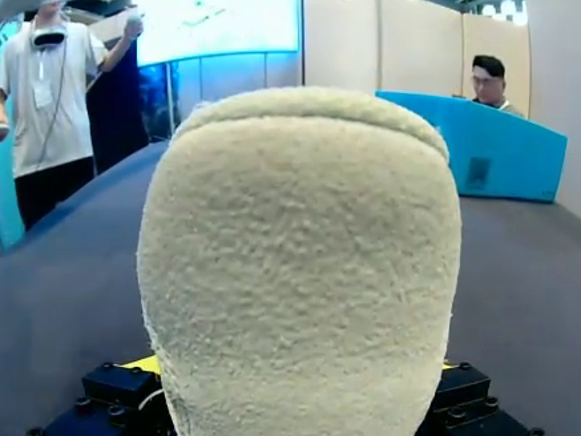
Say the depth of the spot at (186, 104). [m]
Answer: 1.859 meters, roughly.
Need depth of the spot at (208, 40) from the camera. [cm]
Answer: Depth: 147.4 centimeters.
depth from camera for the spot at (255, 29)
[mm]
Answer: Somewhere near 1486 millimeters.
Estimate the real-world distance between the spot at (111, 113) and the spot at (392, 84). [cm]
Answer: Roughly 214.0 centimeters.
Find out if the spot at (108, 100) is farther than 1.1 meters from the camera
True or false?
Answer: true
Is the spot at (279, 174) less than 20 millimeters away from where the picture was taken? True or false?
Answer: false
